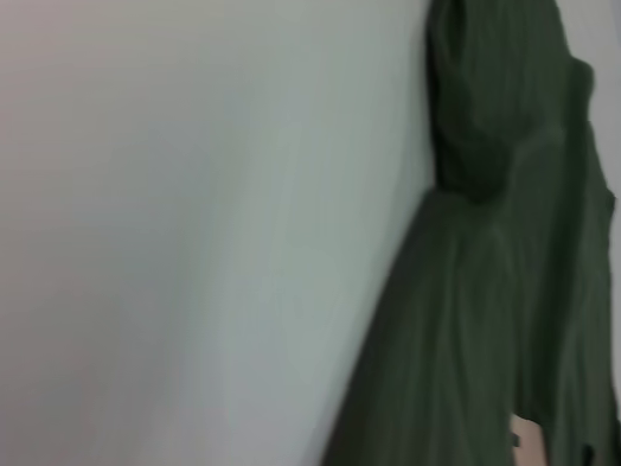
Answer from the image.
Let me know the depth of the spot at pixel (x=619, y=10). 1.208m
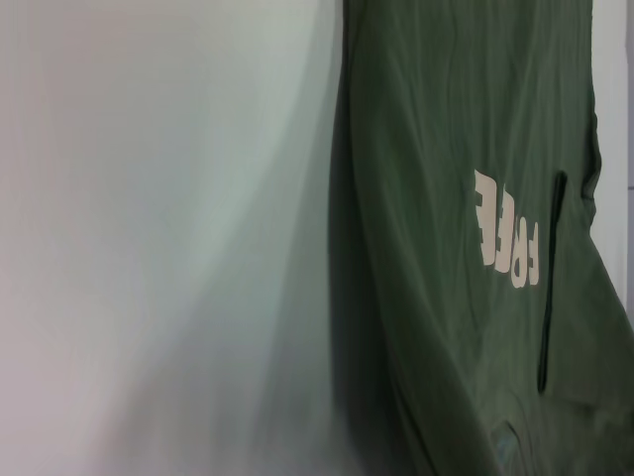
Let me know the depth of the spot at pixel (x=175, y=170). 0.164m
